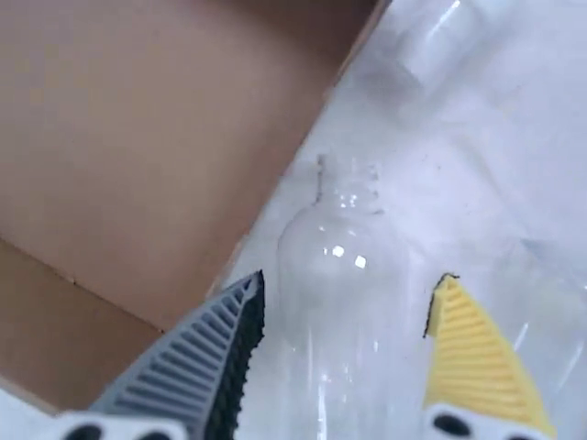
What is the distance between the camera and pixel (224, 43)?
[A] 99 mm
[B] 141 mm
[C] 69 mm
[B] 141 mm
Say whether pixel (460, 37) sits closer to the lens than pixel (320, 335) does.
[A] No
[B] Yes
[B] Yes
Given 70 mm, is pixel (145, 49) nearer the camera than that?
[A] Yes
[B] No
[B] No
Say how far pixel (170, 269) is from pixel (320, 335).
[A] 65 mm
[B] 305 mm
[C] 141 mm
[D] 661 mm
[A] 65 mm
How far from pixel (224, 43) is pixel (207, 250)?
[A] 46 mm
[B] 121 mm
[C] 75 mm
[C] 75 mm
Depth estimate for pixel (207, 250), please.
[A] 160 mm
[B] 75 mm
[A] 160 mm
